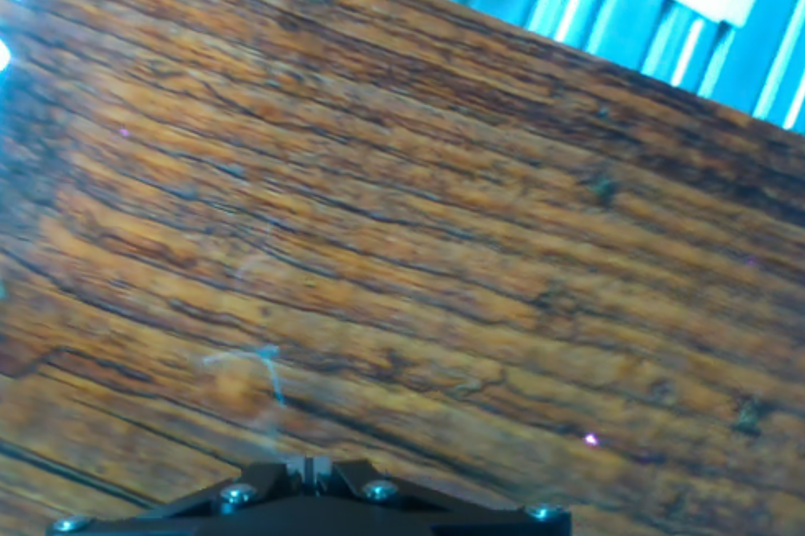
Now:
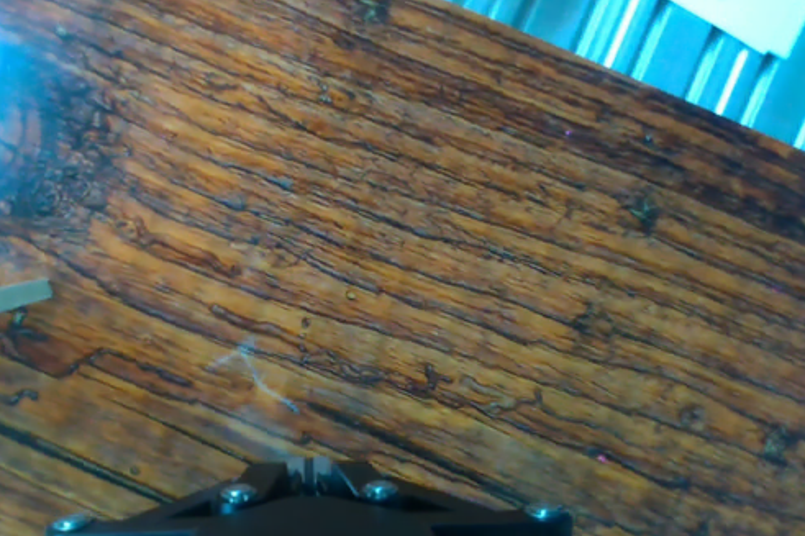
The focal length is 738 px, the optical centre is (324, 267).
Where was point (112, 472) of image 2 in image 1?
[78, 472]
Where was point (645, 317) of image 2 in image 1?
[608, 293]
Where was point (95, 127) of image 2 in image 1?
[40, 119]
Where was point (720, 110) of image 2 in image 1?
[676, 81]
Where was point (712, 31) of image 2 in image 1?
[665, 2]
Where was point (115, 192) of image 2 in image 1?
[62, 186]
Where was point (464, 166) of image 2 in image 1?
[417, 147]
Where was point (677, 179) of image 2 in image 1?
[634, 152]
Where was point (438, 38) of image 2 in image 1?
[385, 17]
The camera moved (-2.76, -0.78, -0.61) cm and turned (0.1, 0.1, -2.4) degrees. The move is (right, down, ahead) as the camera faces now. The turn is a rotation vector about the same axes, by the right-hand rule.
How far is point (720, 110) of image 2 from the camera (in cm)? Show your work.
Same point in image 1: (676, 81)
Lens distortion: small
With the camera's turn undone = (676, 81) rotated by (-0.1, -0.1, 2.4) degrees = (682, 97)
Parallax in x = 682 - 720 = -38 px
Pixels from centre = 682 - 324 = 358 px
Depth = (focal length * move right - pixels from centre * move ahead) / parallax = (738 * (-2.76) - 358 * (-0.61)) / (-38) = (-2036.88 - (-218.38)) / (-38) = -1818.5 / (-38) = 47.9 cm
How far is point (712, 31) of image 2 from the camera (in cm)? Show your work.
Same point in image 1: (665, 2)
Lens distortion: small
With the camera's turn undone = (665, 2) rotated by (-0.1, -0.1, 2.4) degrees = (674, 18)
Parallax in x = 674 - 712 = -38 px
Pixels from centre = 674 - 324 = 350 px
Depth = (focal length * move right - pixels from centre * move ahead) / parallax = (738 * (-2.76) - 350 * (-0.61)) / (-38) = (-2036.88 - (-213.5)) / (-38) = -1823.38 / (-38) = 48.0 cm
